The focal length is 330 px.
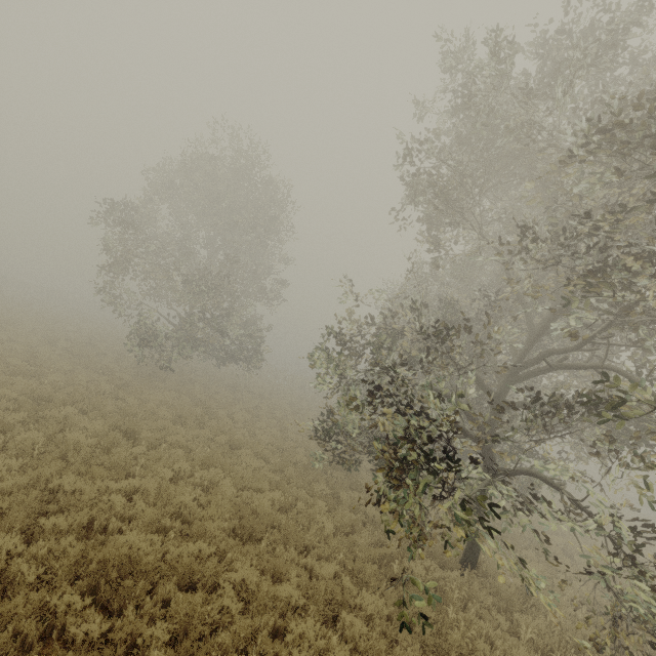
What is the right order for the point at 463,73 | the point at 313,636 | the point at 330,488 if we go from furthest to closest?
the point at 330,488 > the point at 463,73 > the point at 313,636

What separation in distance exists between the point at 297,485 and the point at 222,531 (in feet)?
13.3

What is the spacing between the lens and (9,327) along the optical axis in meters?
19.0

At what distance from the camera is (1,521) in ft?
18.1

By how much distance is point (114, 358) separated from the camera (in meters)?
20.9

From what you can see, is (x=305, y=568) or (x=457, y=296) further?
(x=457, y=296)

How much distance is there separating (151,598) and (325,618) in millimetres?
3076

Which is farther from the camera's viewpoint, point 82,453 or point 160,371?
point 160,371

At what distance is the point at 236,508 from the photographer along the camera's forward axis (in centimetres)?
841

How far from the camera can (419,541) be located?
17.6 ft

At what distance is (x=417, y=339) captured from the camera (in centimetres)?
1094

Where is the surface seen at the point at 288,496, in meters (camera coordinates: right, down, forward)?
(-1.22, 5.23, 10.17)

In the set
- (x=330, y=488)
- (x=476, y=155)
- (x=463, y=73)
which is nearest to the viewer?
(x=463, y=73)

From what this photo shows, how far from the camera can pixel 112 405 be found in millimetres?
13477

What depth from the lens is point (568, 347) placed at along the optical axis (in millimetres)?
8422

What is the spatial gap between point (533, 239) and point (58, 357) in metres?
20.5

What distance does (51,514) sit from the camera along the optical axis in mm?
6539

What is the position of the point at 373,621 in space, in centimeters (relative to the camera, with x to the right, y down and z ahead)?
(90, 579, 647)

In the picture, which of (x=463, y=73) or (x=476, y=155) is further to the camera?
(x=476, y=155)

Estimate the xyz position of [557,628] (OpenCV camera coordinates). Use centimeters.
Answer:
(528, 693, 755)

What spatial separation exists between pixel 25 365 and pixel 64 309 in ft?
101

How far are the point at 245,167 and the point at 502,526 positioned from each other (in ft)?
71.8

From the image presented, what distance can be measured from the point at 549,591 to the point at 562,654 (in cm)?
292
